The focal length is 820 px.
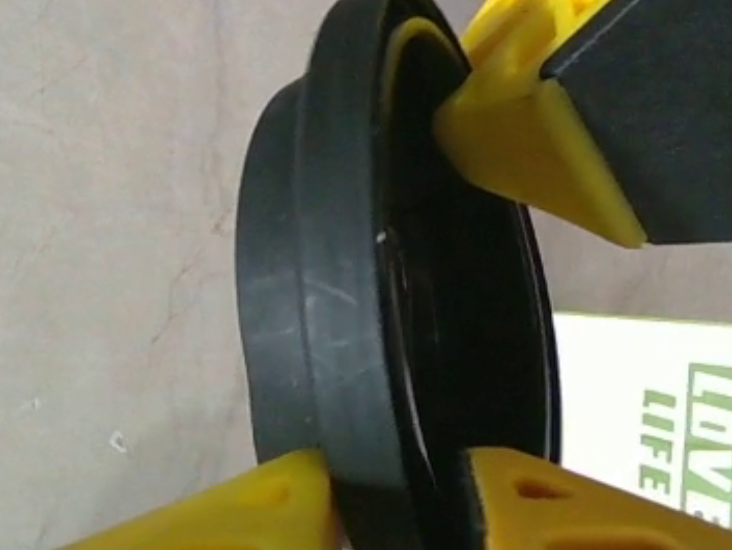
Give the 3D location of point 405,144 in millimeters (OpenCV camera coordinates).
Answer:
(7, -22, 135)

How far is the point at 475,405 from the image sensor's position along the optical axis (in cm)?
15.3

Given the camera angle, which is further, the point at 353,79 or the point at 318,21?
the point at 318,21

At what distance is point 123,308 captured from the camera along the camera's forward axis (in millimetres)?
306

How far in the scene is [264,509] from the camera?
79mm

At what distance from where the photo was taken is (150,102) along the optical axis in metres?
0.311

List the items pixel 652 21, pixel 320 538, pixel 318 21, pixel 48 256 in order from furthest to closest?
pixel 318 21
pixel 48 256
pixel 652 21
pixel 320 538

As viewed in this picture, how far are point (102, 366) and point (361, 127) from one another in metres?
0.238

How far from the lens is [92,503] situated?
0.300 meters

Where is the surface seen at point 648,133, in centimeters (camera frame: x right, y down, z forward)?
(4.0, -2.0, 11.1)

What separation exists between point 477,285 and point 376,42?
0.071m

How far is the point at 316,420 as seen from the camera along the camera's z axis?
8.7 cm

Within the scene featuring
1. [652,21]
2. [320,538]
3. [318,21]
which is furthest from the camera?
[318,21]

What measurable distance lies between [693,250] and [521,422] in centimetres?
53.6

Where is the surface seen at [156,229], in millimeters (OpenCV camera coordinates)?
(-80, -18, 314)

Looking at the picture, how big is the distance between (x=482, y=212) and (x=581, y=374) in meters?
0.275

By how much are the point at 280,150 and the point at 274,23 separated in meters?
0.268

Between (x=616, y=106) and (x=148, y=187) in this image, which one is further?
(x=148, y=187)

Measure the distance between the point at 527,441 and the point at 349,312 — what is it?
0.079 m

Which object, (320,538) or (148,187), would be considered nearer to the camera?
(320,538)

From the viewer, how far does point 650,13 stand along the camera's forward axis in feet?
0.324

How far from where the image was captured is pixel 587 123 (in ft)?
0.368

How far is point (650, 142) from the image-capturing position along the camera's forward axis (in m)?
0.112
